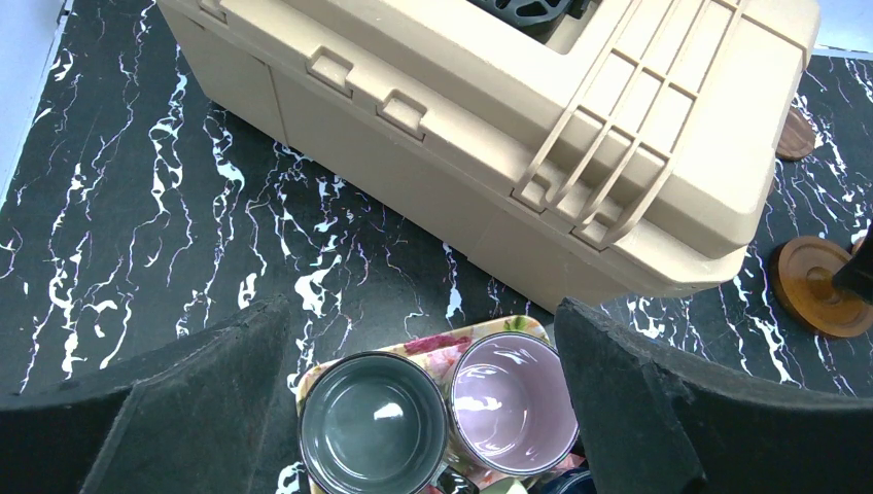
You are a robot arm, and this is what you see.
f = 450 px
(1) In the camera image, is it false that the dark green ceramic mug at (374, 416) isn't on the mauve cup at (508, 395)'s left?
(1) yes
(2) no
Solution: (1) yes
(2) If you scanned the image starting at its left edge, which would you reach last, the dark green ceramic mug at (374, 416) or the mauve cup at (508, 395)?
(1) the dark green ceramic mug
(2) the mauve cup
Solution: (2) the mauve cup
